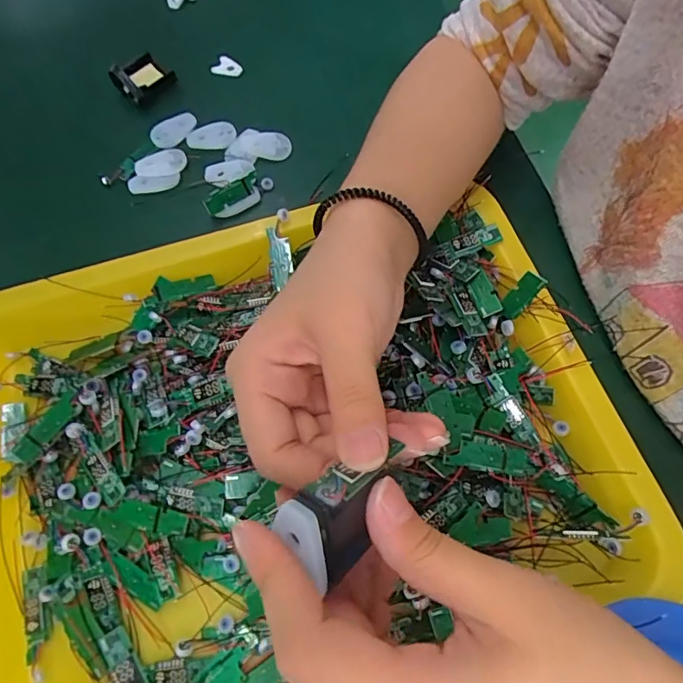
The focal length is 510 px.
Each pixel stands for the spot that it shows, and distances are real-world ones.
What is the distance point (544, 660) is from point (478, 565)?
27 mm

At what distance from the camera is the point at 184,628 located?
0.242m

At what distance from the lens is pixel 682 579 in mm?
221

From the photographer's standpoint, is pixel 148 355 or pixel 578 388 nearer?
pixel 578 388

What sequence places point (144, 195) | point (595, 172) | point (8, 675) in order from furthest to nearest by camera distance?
point (144, 195) > point (595, 172) > point (8, 675)

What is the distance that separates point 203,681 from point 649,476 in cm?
22.3

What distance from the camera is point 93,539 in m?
0.246

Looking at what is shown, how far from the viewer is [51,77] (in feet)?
1.443

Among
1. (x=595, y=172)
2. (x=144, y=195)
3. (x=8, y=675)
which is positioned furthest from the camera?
(x=144, y=195)

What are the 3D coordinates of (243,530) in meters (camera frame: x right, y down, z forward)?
(-0.029, 0.055, 0.148)

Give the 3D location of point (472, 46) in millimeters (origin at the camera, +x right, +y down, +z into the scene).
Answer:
(75, -170, 291)

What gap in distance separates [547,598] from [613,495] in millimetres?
121

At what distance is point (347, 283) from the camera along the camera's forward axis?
195mm

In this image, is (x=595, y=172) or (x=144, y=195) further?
(x=144, y=195)

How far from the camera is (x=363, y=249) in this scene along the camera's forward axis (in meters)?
0.208

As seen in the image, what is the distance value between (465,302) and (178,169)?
222mm

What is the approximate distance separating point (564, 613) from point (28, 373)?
0.300 m

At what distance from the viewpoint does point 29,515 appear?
0.262 metres

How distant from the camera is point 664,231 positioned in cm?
23.3

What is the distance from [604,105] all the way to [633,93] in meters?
0.014

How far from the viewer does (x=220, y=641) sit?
9.45 inches

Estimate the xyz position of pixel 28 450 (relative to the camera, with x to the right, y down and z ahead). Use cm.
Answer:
(-16.1, 5.6, 26.0)

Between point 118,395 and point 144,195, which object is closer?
point 118,395
